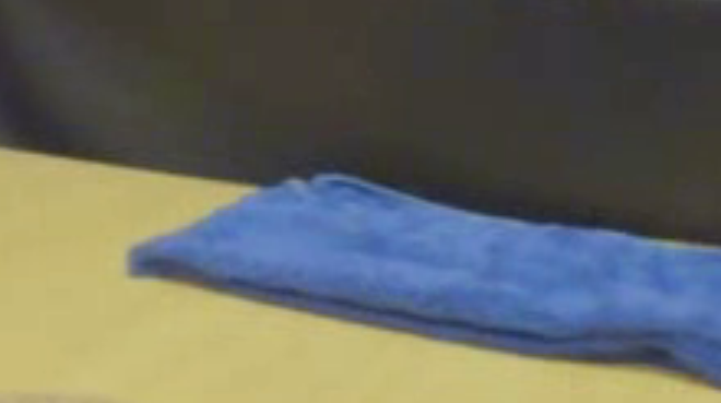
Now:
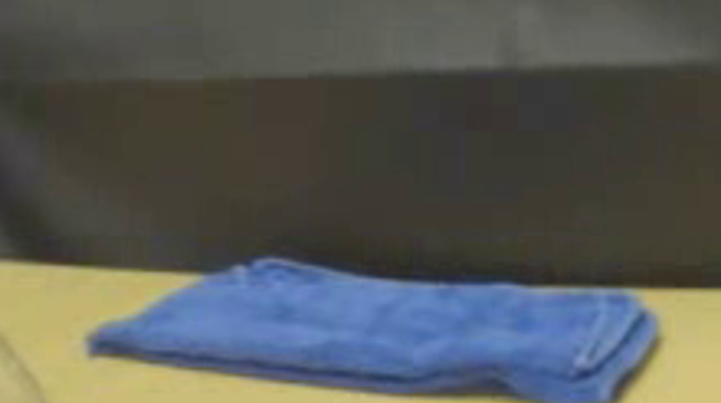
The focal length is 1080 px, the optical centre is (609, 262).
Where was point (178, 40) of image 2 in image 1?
out of view
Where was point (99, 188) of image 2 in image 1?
[120, 72]
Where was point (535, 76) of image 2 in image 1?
[673, 4]
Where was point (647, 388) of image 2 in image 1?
out of view
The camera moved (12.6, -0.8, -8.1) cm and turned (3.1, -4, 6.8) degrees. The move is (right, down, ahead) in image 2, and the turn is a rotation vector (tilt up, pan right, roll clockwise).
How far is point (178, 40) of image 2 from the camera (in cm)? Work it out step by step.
Same point in image 1: out of view, so can't triangulate
Depth by eye: about 92.6 cm
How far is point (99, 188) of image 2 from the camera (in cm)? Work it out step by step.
Same point in image 1: (120, 72)
Lens distortion: too large to triangulate
Depth by eye: about 100.3 cm
